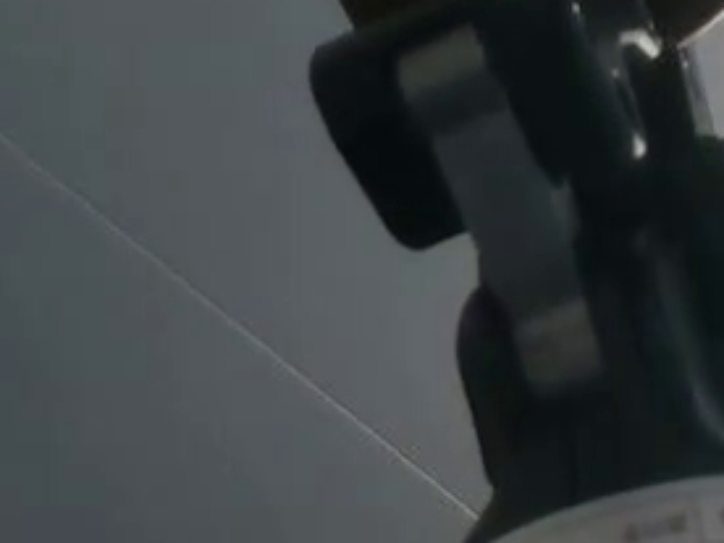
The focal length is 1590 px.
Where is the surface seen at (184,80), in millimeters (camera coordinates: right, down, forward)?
(-159, -172, 1431)

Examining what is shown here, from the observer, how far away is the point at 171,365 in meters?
1.593

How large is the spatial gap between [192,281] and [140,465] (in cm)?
22.6

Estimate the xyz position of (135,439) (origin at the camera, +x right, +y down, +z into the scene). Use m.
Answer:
(-0.230, 0.171, 1.631)

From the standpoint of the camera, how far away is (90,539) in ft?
5.541

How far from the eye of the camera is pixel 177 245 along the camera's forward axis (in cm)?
152.0

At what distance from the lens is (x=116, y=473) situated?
165.1cm

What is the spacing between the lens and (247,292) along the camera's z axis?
5.115 feet

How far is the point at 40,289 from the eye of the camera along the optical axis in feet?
4.998

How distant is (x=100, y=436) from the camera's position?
162.3 cm

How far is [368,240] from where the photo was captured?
1.546 m

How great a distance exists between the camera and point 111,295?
1.539m

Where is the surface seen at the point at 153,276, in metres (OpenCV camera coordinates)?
(-0.200, 0.005, 1.535)
